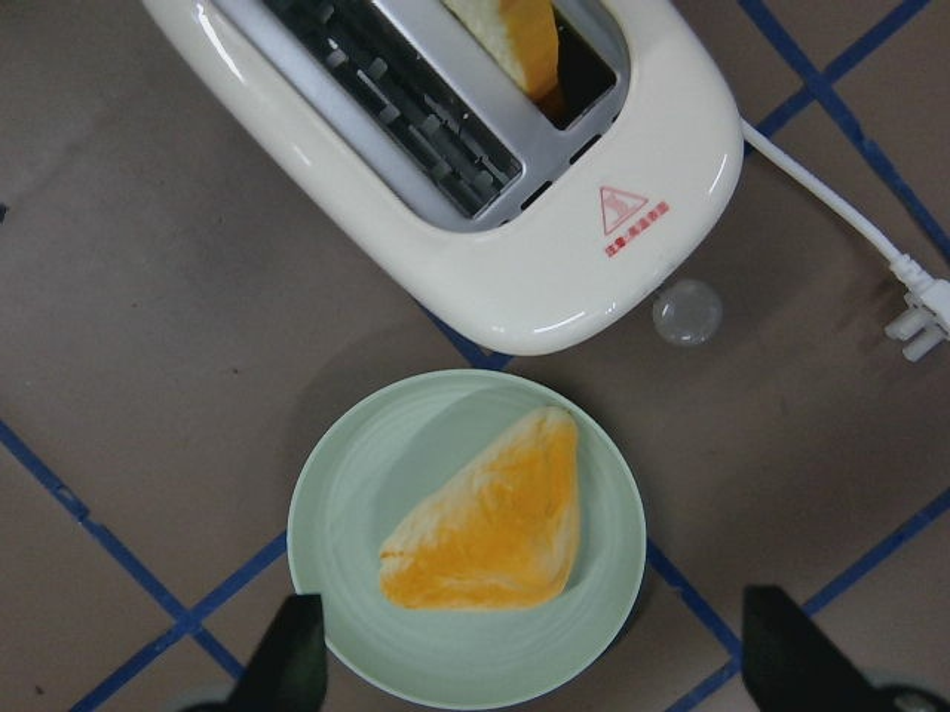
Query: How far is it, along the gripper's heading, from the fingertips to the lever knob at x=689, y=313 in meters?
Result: About 0.229 m
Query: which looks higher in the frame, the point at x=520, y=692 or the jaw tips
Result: The jaw tips
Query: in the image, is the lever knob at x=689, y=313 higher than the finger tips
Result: Yes
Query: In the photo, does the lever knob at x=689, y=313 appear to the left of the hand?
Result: No
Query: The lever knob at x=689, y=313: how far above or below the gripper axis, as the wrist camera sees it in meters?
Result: Up: 0.061 m
